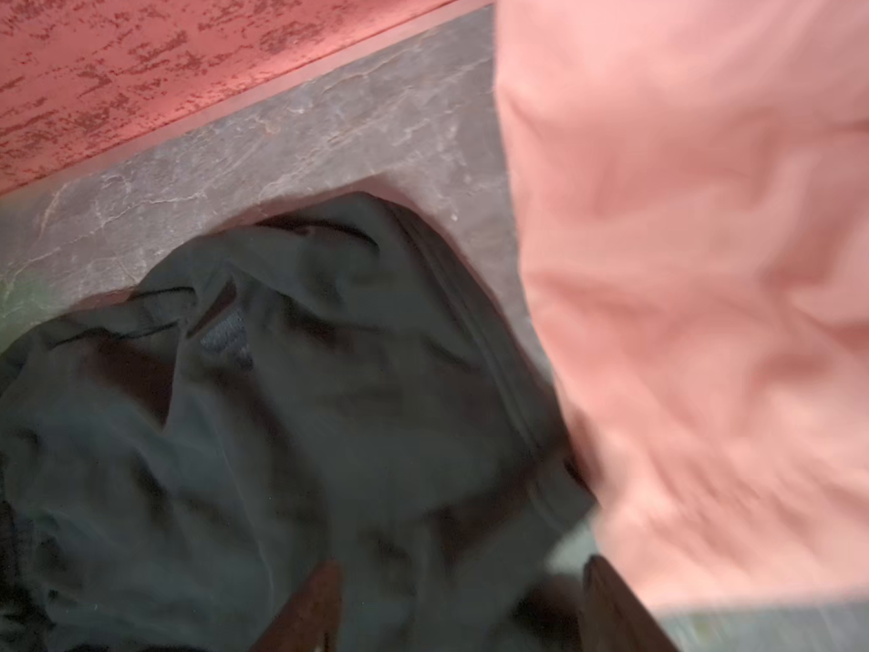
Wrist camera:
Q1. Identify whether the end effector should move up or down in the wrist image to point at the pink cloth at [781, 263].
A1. Up.

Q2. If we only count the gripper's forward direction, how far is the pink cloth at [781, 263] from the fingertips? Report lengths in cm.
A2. 11.7 cm.

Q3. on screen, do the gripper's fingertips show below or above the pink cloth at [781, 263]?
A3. Below.

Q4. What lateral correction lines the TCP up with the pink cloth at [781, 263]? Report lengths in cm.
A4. Right 14.3 cm.

